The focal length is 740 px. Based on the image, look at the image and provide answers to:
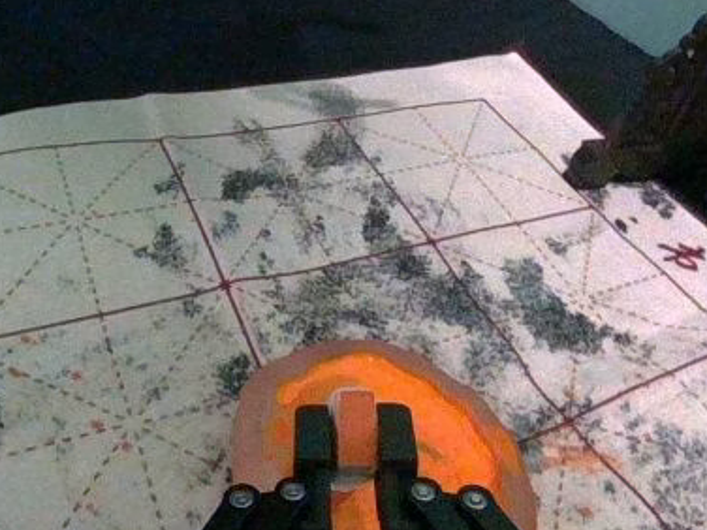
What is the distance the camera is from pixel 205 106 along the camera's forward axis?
384mm

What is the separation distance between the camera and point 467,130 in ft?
1.352

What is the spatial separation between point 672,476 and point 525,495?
6.1 centimetres

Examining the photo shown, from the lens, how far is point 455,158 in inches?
15.37

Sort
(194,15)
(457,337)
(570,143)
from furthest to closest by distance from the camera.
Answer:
(194,15) → (570,143) → (457,337)

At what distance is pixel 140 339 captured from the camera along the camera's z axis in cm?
27.4

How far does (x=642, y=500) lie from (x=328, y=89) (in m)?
0.264

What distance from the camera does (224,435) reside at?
0.254 m

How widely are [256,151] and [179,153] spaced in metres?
0.038

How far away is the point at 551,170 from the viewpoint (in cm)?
39.8

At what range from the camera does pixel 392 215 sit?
0.349 m

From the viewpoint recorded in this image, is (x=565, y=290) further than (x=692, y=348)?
Yes

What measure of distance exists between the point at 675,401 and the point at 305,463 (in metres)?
0.192

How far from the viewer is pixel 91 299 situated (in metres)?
0.282

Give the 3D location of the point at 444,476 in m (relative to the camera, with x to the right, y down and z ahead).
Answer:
(0.028, 0.065, 0.239)

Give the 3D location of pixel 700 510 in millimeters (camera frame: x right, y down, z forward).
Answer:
(114, 80, 258)

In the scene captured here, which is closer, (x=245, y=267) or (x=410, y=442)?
(x=410, y=442)

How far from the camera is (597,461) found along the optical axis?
0.270 m

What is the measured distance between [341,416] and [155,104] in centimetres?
26.6

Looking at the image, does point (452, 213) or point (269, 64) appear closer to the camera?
point (452, 213)

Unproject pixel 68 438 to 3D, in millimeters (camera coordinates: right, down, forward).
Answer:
(-92, 56, 241)

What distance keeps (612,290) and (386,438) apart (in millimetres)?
215

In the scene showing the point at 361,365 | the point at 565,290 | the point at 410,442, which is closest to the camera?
the point at 410,442
